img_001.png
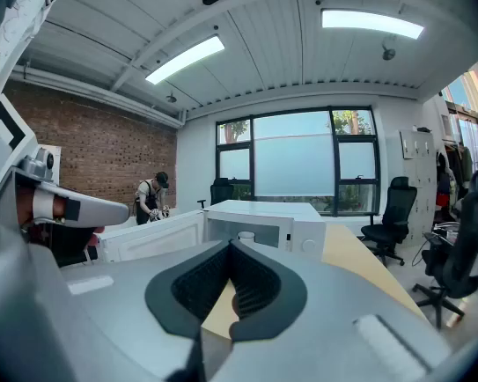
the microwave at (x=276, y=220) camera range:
42 centimetres
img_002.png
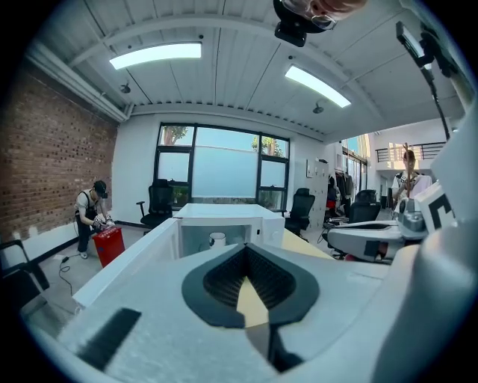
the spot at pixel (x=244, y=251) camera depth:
10 centimetres
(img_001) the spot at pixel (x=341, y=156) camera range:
208 centimetres
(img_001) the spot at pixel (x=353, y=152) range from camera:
202 centimetres
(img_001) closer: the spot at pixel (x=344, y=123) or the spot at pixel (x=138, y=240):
the spot at pixel (x=138, y=240)
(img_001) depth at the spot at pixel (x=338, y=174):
208 centimetres
